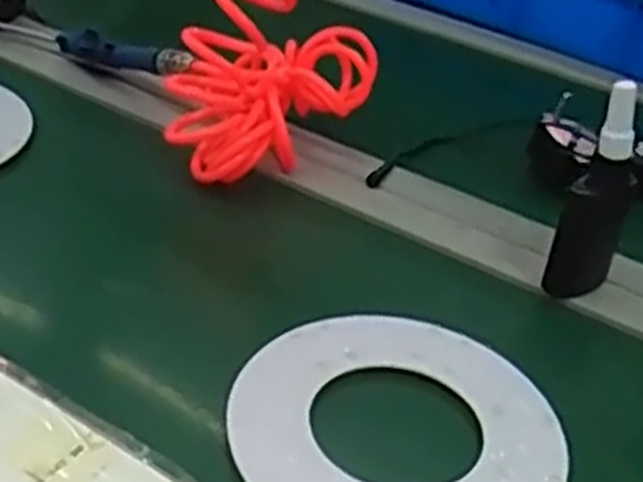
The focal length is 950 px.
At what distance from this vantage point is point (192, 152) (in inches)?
30.22

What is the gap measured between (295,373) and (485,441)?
12.1cm

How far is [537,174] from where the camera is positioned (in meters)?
0.87

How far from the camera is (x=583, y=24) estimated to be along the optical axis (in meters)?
1.06

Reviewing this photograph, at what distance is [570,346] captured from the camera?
703 mm

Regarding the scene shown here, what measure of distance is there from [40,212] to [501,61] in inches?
22.96

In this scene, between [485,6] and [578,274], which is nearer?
[578,274]

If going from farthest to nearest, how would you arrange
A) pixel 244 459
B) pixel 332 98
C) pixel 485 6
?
pixel 485 6 → pixel 332 98 → pixel 244 459

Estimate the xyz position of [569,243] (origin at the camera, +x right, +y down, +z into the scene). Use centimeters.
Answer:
(17.5, 0.1, 68.2)

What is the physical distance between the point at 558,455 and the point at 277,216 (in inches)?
12.59

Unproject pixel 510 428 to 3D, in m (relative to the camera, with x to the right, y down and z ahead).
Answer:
(0.112, 0.112, 0.572)

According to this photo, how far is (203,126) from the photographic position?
75.8cm

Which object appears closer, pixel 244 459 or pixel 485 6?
pixel 244 459

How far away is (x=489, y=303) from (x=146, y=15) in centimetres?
118.5

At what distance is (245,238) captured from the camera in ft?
2.55

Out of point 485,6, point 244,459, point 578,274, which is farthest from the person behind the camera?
point 485,6

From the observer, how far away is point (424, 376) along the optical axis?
1.970 feet

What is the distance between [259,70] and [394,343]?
28.9cm

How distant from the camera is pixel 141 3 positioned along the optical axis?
169.4cm

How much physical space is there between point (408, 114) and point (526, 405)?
60.0 centimetres

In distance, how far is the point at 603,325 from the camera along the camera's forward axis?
2.276ft

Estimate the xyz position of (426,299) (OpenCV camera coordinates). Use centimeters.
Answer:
(8.1, 4.5, 74.5)

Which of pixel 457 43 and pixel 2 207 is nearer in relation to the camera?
pixel 2 207
